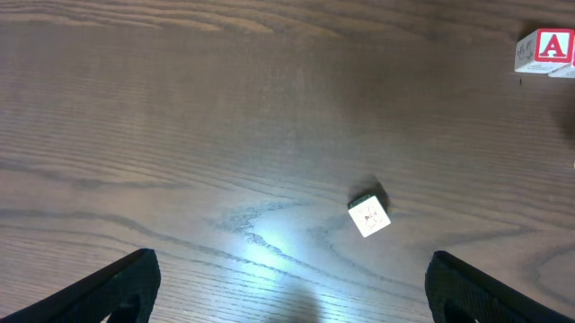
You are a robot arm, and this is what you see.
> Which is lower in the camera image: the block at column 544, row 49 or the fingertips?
the fingertips
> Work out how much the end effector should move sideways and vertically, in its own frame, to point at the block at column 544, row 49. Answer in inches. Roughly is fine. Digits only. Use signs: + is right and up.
9, 2
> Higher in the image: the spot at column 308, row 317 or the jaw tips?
the jaw tips
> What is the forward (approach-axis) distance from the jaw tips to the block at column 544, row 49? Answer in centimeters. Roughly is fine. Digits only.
20
